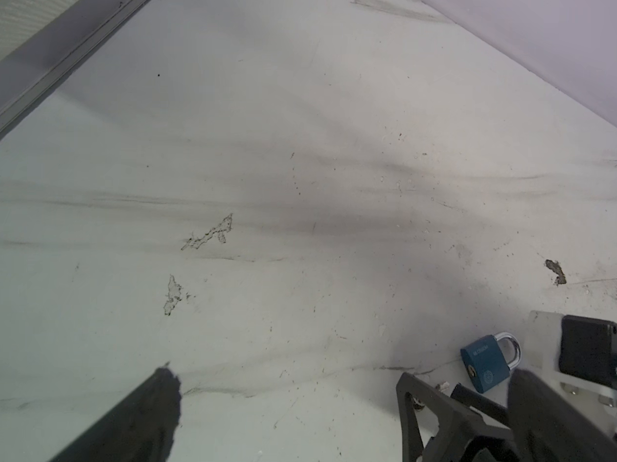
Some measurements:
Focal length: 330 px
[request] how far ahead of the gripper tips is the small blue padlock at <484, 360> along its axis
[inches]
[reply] 5.8
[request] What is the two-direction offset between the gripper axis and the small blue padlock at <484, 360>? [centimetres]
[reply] right: 12.8, down: 16.9
